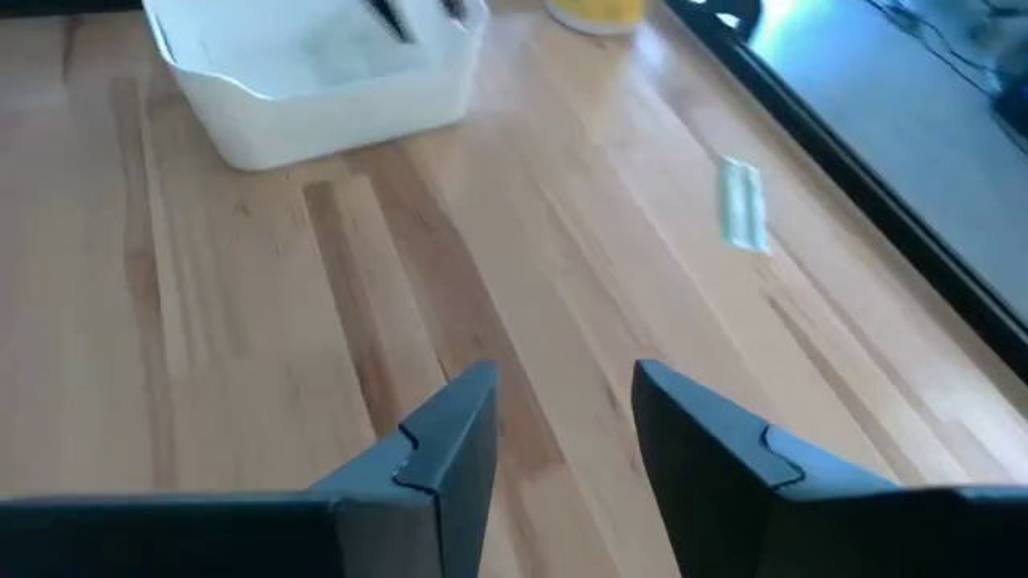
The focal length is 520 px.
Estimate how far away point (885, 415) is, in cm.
32.3
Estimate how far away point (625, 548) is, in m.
0.257
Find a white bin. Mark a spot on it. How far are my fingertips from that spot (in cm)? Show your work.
Where the fingertips would meet: pixel (575, 380), depth ~ 10.9 cm
White bin: pixel (265, 48), depth ~ 40.5 cm
Forward = object depth - fingertip depth = 40.5 - 10.9 = 29.6 cm
Right of the fingertips ~ -21.3 cm
Down from the fingertips ~ -20.9 cm
Straight-line distance = sqrt(forward**2 + right**2 + down**2) = sqrt(29.6**2 + (-21.3)**2 + (-20.9)**2) = 42.0 cm
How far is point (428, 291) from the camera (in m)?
0.318
